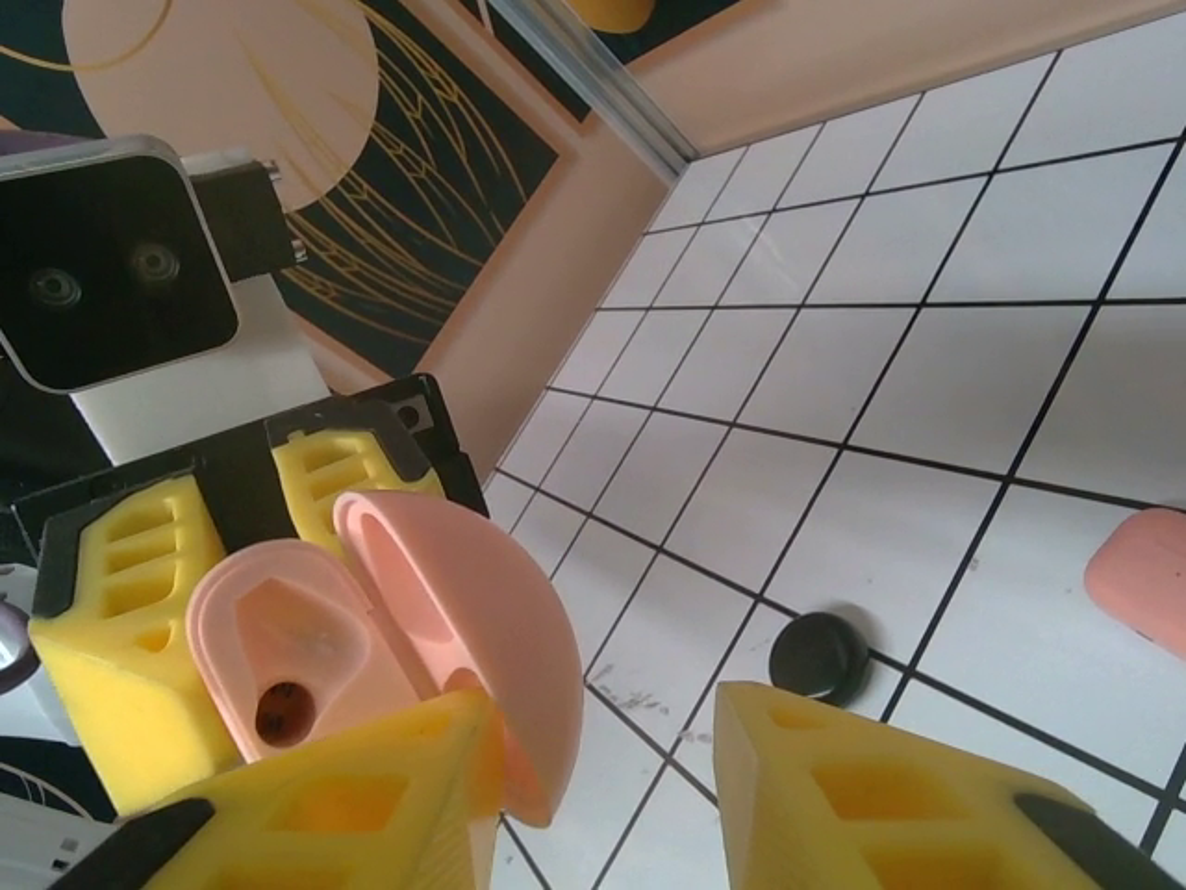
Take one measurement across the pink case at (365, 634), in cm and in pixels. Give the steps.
True span ≈ 5.0 cm
Edges: (194, 596), (581, 683)
Span in pixels = sqrt((581 - 194)^2 + (683 - 596)^2) = 397 px
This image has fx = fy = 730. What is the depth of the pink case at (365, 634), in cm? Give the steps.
Depth = focal length * true span / span in pixels = 730 * 5.0 / 397 = 9.2 cm
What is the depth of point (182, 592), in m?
0.110
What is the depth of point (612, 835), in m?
0.396
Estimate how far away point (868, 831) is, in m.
0.058
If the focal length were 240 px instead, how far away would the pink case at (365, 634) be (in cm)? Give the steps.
Depth = focal length * true span / span in pixels = 240 * 5.0 / 397 = 3.0 cm
